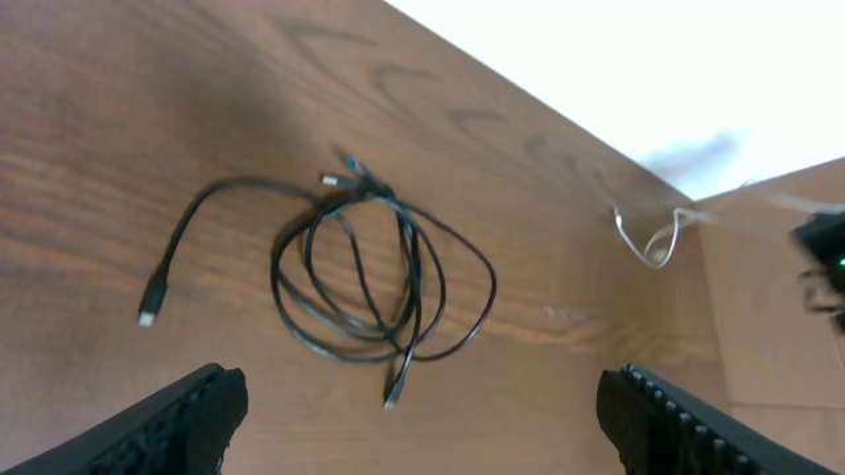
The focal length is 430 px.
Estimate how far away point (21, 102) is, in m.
0.25
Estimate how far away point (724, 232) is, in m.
0.87
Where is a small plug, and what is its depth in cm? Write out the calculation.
Location: (156, 285)
Edges: (143, 326), (163, 269)
Size in the image = √((163 - 143)² + (326 - 269)²) = 60 px
Real size ≈ 3.7 cm
Distance = focal length × real size / size in the image = 430 × 3.7 / 60 = 26.5 cm
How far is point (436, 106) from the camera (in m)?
0.48
